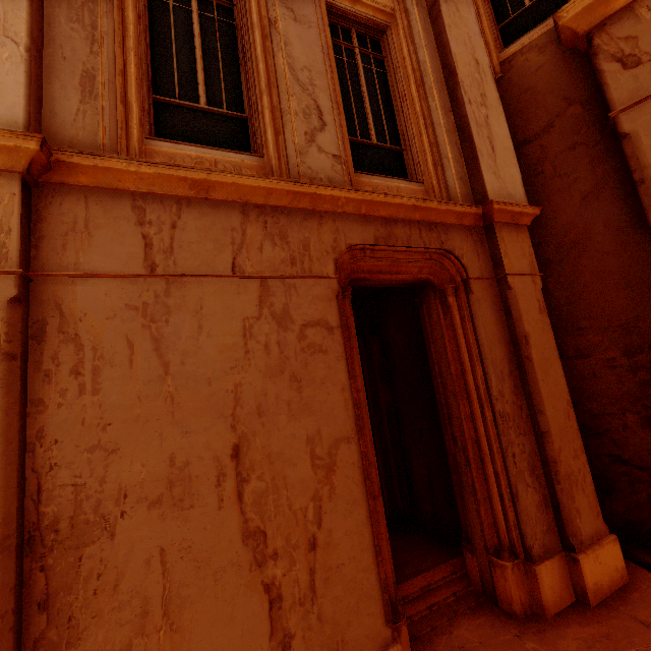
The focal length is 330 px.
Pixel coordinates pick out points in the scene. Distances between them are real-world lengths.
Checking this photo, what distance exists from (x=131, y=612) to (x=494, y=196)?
542 centimetres

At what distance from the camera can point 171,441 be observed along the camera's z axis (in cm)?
241

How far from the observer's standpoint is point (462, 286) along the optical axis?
4.12 m

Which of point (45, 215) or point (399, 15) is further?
point (399, 15)

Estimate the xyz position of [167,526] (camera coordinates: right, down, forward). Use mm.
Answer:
(-1110, 1410, 2285)

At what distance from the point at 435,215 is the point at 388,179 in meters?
0.81

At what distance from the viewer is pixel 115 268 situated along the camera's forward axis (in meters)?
2.51

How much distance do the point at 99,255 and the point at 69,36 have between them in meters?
1.98

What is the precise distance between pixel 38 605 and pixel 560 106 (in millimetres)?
8233

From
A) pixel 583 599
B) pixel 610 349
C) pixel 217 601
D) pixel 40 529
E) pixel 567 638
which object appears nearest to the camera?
pixel 40 529

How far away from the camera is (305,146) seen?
137 inches

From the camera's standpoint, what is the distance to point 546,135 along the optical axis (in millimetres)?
5324

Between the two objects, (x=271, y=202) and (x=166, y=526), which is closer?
(x=166, y=526)

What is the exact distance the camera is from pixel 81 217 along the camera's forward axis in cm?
250

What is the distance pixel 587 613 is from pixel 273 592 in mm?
3346

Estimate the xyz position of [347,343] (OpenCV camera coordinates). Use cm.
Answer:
(22, 18, 329)

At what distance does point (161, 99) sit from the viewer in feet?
11.2

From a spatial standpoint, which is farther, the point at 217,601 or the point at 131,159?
the point at 131,159

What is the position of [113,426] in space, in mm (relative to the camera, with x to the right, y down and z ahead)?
(-1490, 711, 2287)

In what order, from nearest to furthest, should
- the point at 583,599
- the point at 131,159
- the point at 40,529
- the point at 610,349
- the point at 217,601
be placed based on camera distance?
1. the point at 40,529
2. the point at 217,601
3. the point at 131,159
4. the point at 583,599
5. the point at 610,349

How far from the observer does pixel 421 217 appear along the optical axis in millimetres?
3904

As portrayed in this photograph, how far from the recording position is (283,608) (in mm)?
2457

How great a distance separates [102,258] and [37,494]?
1.64 meters
